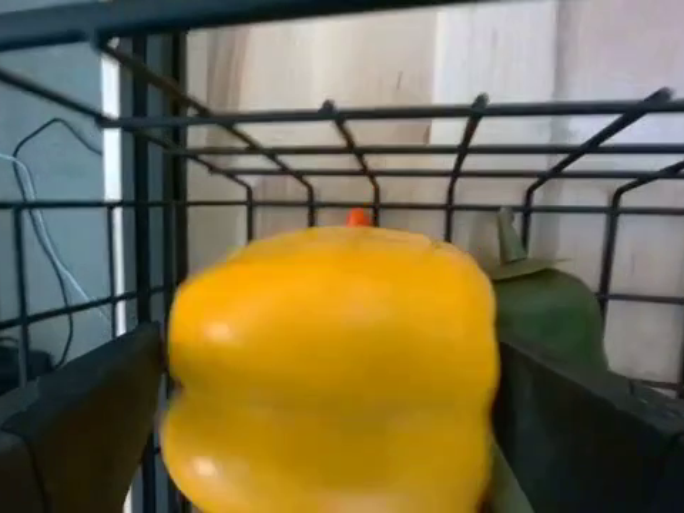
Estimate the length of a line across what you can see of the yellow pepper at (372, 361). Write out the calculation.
Physical size ≈ 6.6 cm
Edge pixels: (168, 361), (498, 361)
Apparent size = 498 − 168 = 330 px
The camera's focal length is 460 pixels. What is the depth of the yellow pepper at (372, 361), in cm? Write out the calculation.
Distance = focal length × physical size ÷ apparent size = 460 × 6.6 ÷ 330 = 9.2 cm
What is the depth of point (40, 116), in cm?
120.9
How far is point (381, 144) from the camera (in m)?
0.171
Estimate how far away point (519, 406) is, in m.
0.087
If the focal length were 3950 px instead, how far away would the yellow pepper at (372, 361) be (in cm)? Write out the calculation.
Distance = focal length × physical size ÷ apparent size = 3950 × 6.6 ÷ 330 = 79.0 cm
